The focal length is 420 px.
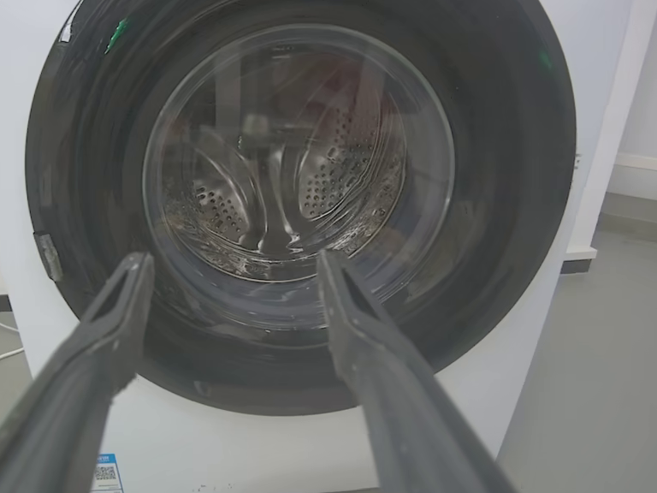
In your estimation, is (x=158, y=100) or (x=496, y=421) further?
(x=496, y=421)

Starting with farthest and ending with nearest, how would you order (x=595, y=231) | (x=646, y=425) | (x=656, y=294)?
1. (x=595, y=231)
2. (x=656, y=294)
3. (x=646, y=425)

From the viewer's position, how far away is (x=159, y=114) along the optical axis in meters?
0.355

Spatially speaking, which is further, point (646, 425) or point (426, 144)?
point (646, 425)

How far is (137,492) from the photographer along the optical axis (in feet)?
1.768

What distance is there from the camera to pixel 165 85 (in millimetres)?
340

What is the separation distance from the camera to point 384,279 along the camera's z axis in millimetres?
497

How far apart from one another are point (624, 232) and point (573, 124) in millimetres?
1479

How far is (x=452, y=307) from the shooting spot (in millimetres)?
469

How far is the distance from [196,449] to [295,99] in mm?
444

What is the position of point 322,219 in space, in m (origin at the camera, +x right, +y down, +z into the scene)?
(-0.009, -0.031, 0.489)

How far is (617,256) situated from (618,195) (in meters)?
0.479

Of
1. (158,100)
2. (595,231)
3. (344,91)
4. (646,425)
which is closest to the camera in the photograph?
(158,100)

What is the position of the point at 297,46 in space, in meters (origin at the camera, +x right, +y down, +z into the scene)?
(-0.027, -0.174, 0.364)

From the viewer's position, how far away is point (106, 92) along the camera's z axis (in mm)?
313

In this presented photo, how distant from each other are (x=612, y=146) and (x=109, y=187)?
1273 millimetres

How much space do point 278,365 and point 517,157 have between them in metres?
0.310

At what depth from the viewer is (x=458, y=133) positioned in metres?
0.409

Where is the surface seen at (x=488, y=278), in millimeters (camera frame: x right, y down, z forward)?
(156, 32, 460)

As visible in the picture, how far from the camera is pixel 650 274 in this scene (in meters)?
1.341

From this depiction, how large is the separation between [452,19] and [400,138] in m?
0.121

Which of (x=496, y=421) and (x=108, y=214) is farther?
(x=496, y=421)

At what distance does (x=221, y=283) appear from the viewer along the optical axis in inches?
18.59
